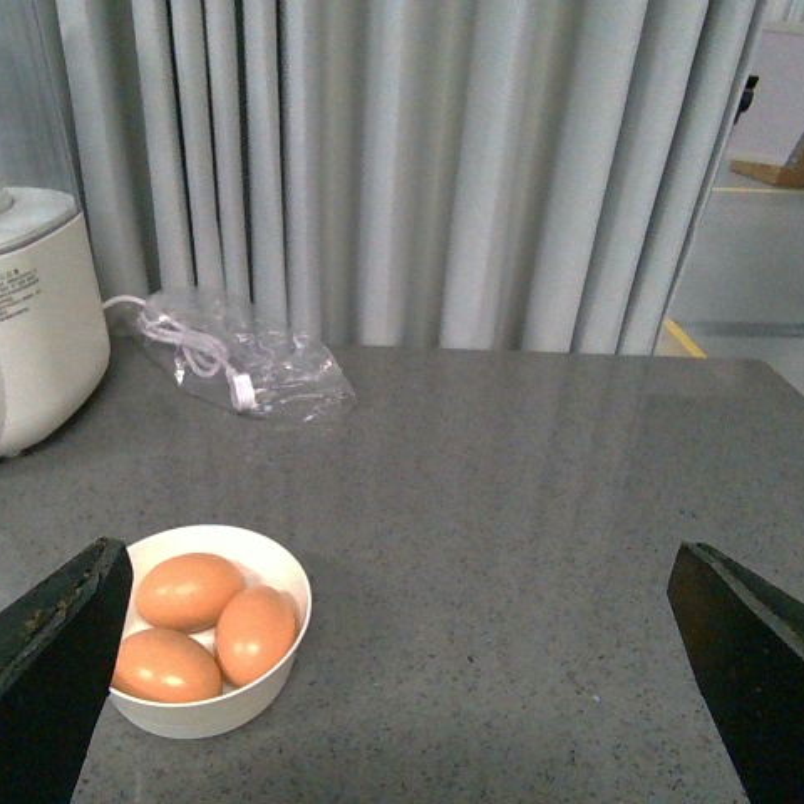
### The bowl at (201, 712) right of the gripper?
no

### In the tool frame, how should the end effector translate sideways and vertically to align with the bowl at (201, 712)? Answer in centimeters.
left: 6.8, down: 19.8

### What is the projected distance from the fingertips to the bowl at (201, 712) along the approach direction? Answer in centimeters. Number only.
11.5

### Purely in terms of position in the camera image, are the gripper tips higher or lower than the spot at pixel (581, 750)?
higher

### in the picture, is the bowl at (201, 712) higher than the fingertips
no

